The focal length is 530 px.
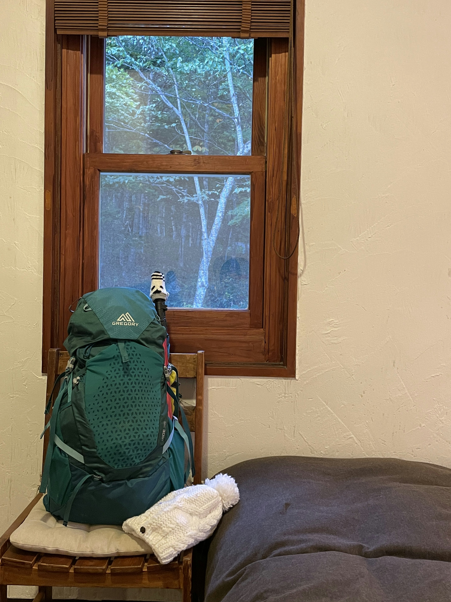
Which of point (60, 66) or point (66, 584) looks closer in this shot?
point (66, 584)

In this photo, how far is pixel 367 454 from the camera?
1.68 m

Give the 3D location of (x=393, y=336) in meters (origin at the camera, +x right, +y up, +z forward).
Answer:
(0.53, -0.11, 1.66)

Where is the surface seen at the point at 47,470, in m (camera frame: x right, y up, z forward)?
(-0.45, -0.43, 1.34)

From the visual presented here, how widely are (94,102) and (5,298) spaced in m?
0.70

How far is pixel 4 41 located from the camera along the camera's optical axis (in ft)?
5.23

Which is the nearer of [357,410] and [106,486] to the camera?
[106,486]

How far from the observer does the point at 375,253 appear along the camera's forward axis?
1645mm

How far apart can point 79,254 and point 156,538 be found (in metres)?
0.89

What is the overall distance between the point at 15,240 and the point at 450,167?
138 centimetres

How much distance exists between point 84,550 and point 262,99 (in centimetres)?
139

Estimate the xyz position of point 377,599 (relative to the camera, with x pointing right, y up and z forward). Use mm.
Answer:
(287, -564, 1017)

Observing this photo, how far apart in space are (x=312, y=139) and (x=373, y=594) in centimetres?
122

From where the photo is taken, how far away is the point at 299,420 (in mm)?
1675

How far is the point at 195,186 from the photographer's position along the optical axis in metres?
1.71

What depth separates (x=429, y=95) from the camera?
1608 millimetres

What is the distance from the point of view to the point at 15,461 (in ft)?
5.56

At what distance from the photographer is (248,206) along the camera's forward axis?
1.72 m

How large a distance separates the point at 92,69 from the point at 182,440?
3.94 ft

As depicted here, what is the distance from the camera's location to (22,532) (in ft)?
4.23
